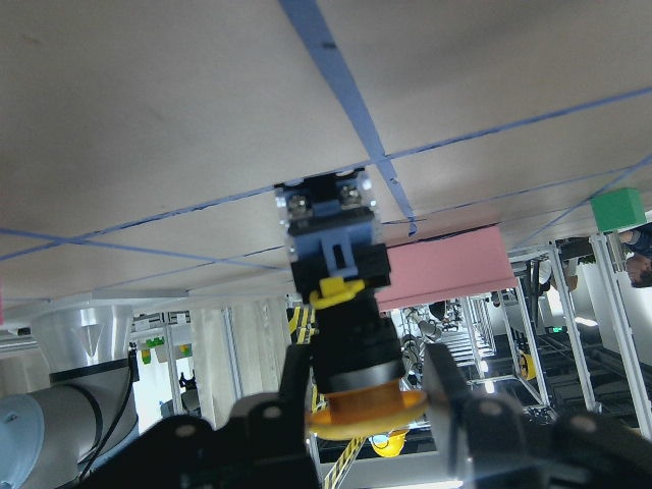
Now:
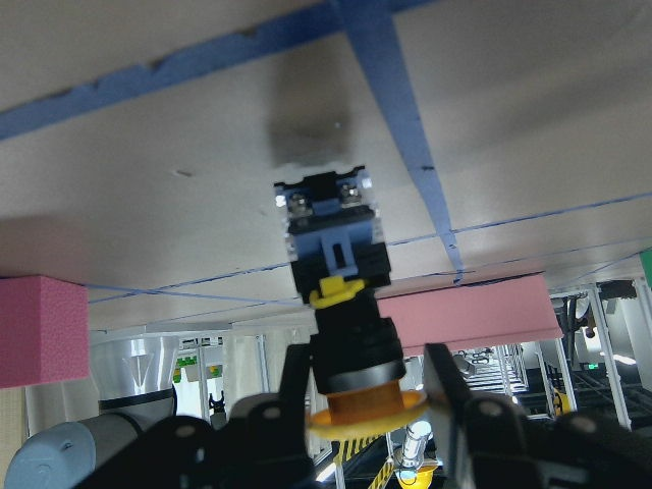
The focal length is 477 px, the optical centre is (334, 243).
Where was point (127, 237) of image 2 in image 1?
[9, 150]
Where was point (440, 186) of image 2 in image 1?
[355, 80]
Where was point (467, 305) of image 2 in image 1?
[424, 260]
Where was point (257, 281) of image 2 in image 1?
[194, 228]
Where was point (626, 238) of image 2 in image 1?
[573, 177]
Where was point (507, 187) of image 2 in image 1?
[431, 86]
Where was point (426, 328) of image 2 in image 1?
hidden
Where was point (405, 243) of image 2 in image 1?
hidden
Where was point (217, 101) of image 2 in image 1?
out of view
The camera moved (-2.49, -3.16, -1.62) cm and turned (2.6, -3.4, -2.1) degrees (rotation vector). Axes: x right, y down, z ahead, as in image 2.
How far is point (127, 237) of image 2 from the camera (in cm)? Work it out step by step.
In image 1: (9, 150)
Lens distortion: small
Corrected for the turn = (9, 150) rotated by (-2.6, 3.4, 2.1) degrees = (54, 165)
Parallax in x = 54 − 127 = -73 px
Pixels from centre = 54 − 334 = -280 px
Depth = (focal length × move right − pixels from centre × move ahead) / parallax = (477 × (-2.49) − (-280) × (-1.62)) / (-73) = (-1187.73 − 453.6) / (-73) = -1641.33 / (-73) = 22.5 cm
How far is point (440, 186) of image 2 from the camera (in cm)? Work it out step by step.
In image 1: (355, 80)
Lens distortion: small
Corrected for the turn = (355, 80) rotated by (-2.6, 3.4, 2.1) degrees = (388, 104)
Parallax in y = 104 − 186 = -82 px
Pixels from centre = 104 − 243 = -139 px
Depth = (focal length × move down − pixels from centre × move ahead) / parallax = (477 × (-3.16) − (-139) × (-1.62)) / (-82) = (-1507.32 − 225.18) / (-82) = -1732.5 / (-82) = 21.1 cm
